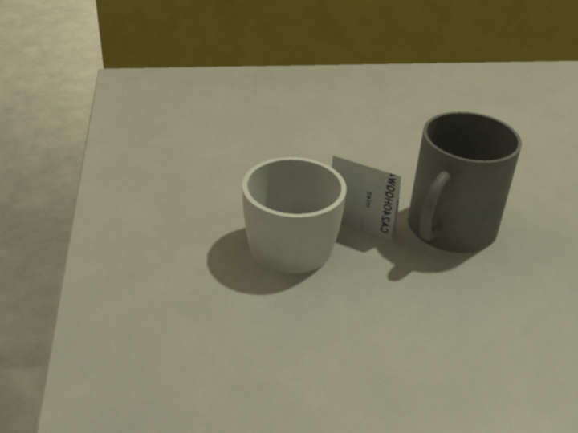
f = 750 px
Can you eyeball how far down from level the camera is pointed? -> roughly 37°
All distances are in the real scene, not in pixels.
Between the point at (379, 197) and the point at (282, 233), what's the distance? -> roughly 0.110 metres
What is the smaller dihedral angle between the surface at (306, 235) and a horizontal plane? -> roughly 86°
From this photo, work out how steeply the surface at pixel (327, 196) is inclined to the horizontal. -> roughly 85°
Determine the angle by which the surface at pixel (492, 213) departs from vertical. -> roughly 0°
